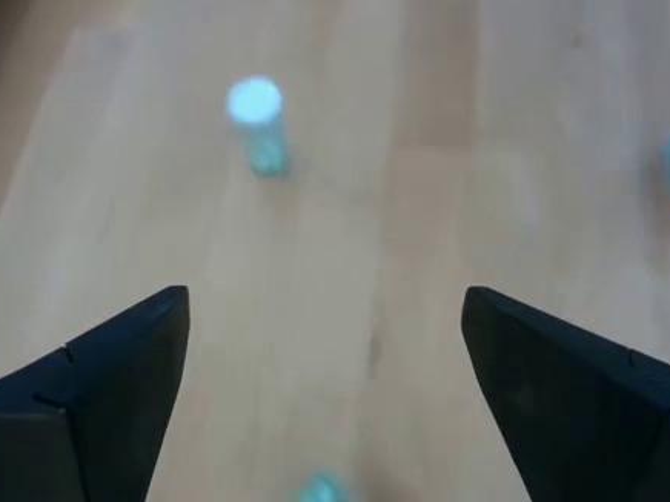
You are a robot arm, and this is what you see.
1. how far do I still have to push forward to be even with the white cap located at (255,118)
153 mm
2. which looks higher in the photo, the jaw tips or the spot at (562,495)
the jaw tips
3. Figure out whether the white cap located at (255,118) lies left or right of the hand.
left
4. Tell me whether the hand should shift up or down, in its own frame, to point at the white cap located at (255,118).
up
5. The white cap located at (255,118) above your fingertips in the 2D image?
yes
